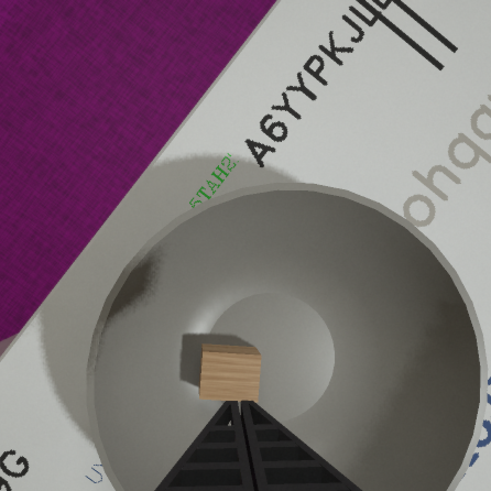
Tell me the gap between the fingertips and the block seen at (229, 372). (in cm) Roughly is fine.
Approx. 8 cm.

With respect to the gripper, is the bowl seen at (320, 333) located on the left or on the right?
Right.

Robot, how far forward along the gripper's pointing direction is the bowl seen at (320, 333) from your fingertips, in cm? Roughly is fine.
Approx. 10 cm.

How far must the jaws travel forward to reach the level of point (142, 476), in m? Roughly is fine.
Approx. 0.05 m.

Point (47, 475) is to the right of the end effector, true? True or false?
False.

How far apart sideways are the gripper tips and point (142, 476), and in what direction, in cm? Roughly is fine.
4 cm left.

